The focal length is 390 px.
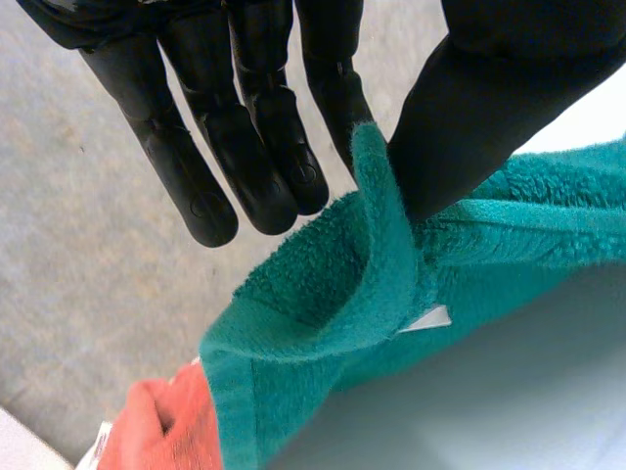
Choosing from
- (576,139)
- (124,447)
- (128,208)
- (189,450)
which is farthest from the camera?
(128,208)

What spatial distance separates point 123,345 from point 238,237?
254 mm

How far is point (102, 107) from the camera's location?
0.577 m

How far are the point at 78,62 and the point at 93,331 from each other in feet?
1.343

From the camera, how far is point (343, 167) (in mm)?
733

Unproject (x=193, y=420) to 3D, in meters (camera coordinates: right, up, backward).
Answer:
(-0.096, -0.145, -0.304)

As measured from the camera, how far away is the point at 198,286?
0.654 m

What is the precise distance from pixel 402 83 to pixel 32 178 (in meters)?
0.659

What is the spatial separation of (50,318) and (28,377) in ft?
0.308

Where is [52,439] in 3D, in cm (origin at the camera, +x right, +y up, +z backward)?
(-40.8, -31.4, -59.4)

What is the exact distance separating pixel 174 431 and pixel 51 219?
43.0cm

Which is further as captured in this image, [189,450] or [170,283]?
[170,283]

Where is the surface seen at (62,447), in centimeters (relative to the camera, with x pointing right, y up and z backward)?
(-39.7, -33.0, -60.0)

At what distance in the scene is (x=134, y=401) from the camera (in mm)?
420

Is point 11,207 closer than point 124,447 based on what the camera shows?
No

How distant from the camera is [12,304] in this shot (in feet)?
1.835

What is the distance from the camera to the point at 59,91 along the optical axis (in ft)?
1.820

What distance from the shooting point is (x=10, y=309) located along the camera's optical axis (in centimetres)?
55.9

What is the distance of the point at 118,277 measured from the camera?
1.994 ft

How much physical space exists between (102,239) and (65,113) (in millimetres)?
193

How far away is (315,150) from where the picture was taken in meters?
0.710

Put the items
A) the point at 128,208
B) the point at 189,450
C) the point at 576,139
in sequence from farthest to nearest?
the point at 128,208 > the point at 576,139 > the point at 189,450

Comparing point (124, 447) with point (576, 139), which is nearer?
point (124, 447)
